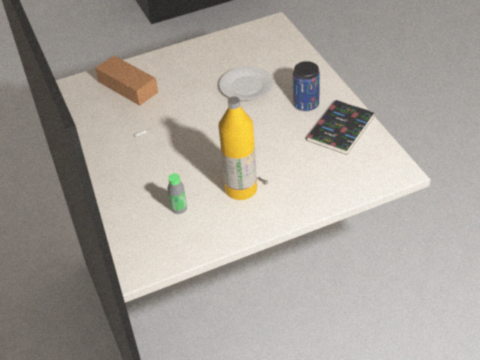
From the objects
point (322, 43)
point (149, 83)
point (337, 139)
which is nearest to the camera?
point (337, 139)

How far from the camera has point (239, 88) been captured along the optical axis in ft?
7.99

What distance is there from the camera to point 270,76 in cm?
245.5

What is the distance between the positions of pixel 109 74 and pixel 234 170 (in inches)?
25.13

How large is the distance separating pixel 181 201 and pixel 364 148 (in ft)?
1.80

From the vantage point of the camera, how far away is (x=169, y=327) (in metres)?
2.93

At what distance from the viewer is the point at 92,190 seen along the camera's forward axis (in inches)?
64.29

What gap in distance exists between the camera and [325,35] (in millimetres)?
4166

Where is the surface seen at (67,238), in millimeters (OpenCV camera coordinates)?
(-720, 242, 3274)

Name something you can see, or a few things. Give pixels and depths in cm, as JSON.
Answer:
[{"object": "box", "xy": [127, 80], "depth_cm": 240.9}, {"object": "book", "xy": [340, 127], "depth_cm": 226.7}]

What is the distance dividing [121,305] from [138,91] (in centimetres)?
73.5

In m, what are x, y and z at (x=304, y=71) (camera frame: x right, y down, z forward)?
(0.187, -0.312, 2.265)

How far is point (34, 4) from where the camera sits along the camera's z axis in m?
4.55

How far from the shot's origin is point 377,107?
3.73 metres

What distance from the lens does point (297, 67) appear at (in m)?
2.28

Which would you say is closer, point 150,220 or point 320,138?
point 150,220

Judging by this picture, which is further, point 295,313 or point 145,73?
point 295,313

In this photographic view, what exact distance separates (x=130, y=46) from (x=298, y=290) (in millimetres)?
1835
